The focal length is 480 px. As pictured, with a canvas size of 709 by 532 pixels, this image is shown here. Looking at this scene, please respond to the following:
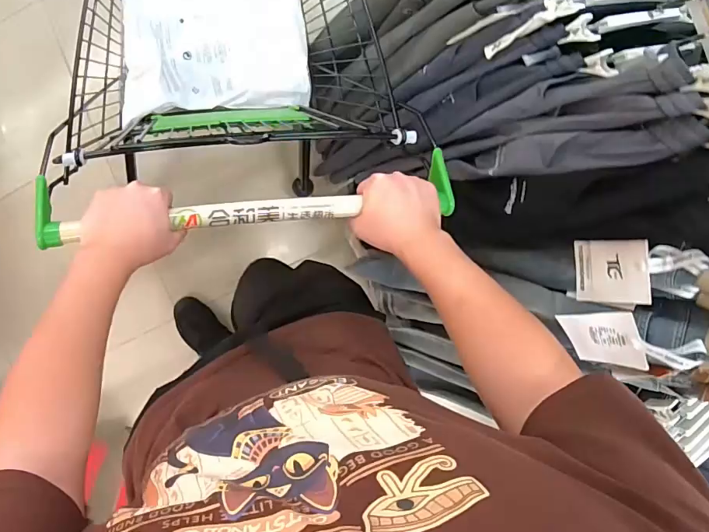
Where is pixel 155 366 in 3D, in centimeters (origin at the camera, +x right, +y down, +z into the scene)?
(-57.0, 28.8, 127.0)

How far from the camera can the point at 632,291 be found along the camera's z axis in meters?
0.500

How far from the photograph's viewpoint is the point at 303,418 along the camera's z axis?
14.22 inches

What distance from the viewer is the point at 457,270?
50.9 centimetres

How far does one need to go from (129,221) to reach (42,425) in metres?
0.227

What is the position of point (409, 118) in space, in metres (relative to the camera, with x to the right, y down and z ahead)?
(0.095, -0.243, 0.763)

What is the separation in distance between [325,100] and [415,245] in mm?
623

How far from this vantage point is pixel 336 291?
69.3 centimetres

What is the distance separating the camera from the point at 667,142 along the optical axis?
0.403 meters

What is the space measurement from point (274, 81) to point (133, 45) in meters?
0.305

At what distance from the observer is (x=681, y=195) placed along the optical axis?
1.365 feet

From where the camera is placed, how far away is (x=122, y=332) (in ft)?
4.111

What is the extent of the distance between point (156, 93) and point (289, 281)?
18.76 inches

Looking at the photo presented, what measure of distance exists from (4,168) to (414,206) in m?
1.352

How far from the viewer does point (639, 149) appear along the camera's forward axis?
440 mm

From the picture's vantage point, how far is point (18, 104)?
1198 millimetres

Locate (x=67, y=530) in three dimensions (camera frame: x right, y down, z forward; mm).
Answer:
(-196, 185, 252)
